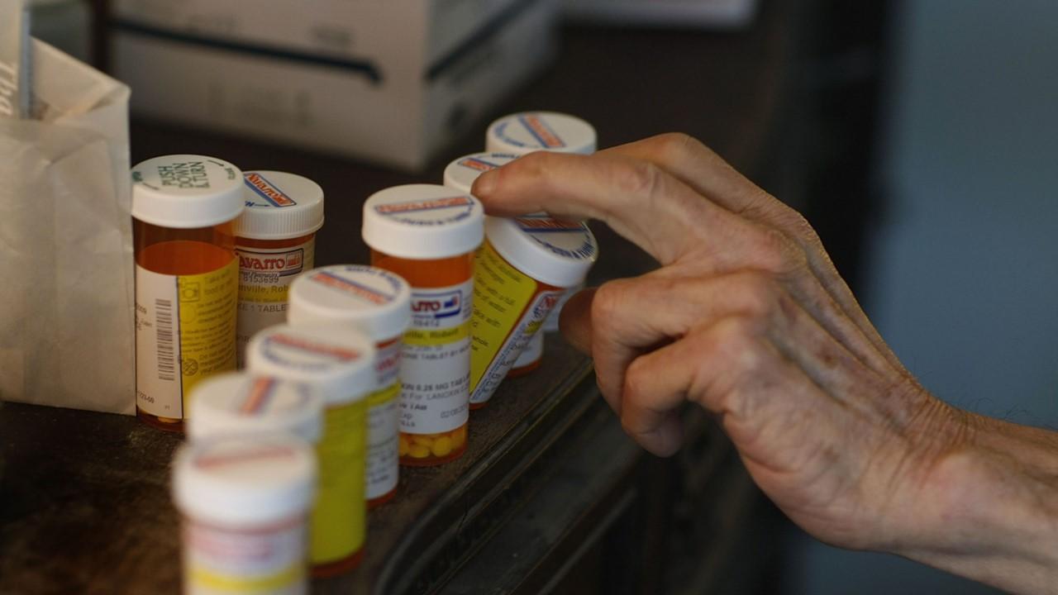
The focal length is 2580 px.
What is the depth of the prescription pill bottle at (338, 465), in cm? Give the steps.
Edge pixels: (274, 325), (352, 562)
True size ≈ 7.3 cm
Size in pixels = sqrt((352 - 274)^2 + (562 - 325)^2) = 250 px
Depth = focal length * true size / size in pixels = 2580 * 7.3 / 250 = 75.3 cm
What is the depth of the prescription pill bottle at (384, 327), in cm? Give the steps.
Edge pixels: (387, 271), (369, 503)
True size ≈ 7.0 cm
Size in pixels = sqrt((387 - 369)^2 + (503 - 271)^2) = 233 px
Depth = focal length * true size / size in pixels = 2580 * 7.0 / 233 = 77.5 cm
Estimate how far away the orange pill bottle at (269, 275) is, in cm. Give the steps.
Edge pixels: (267, 170), (241, 363)
True size ≈ 6.3 cm
Size in pixels = sqrt((267 - 241)^2 + (363 - 170)^2) = 195 px
Depth = focal length * true size / size in pixels = 2580 * 6.3 / 195 = 83.4 cm
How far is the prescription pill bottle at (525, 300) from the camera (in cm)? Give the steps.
Edge pixels: (489, 217), (481, 404)
True size ≈ 6.1 cm
Size in pixels = sqrt((489 - 481)^2 + (404 - 217)^2) = 187 px
Depth = focal length * true size / size in pixels = 2580 * 6.1 / 187 = 84.2 cm
